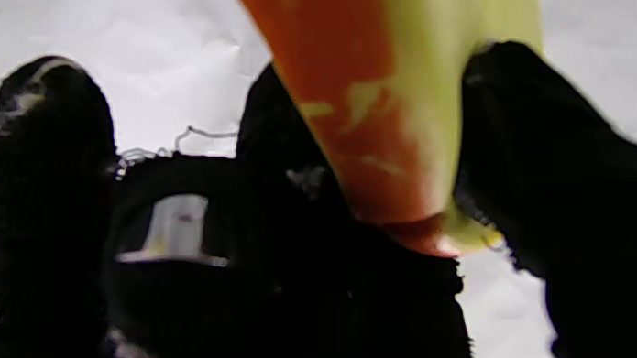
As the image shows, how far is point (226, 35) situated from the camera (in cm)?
69.6

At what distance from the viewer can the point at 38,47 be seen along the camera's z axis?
0.588 meters

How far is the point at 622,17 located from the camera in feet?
2.103

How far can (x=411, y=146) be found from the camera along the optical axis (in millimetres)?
66

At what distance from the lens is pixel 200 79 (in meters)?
0.692

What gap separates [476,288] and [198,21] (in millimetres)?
541

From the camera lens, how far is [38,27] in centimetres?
58.3

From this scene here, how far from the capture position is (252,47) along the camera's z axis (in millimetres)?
720

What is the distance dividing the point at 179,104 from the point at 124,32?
12.2 cm

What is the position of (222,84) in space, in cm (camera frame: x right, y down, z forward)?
(-14.0, -13.7, 70.9)

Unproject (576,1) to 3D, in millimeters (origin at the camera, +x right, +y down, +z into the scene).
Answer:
(323, -225, 637)

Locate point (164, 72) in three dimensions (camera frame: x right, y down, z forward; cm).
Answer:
(-21.3, -14.6, 66.5)

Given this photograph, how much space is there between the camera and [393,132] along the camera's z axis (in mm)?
65

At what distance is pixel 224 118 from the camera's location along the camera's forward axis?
0.722 metres

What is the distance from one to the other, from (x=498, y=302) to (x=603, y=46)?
0.371 meters
